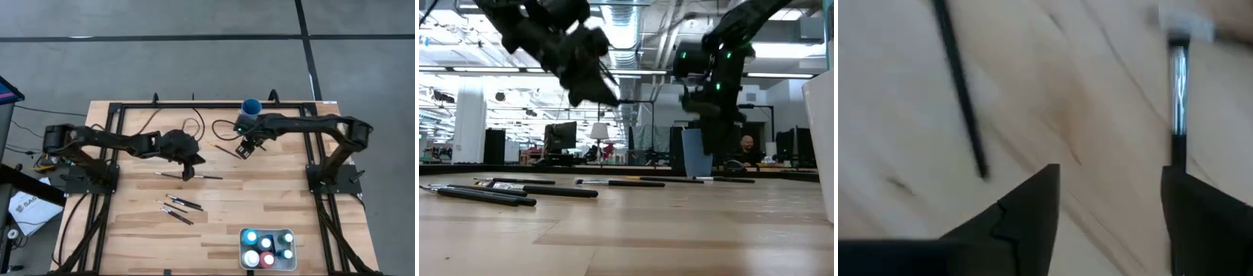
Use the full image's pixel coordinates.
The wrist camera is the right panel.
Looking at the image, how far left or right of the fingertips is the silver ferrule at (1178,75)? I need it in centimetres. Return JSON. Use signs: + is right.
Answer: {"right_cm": 4.1}
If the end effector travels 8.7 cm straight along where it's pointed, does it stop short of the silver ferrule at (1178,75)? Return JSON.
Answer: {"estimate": false}
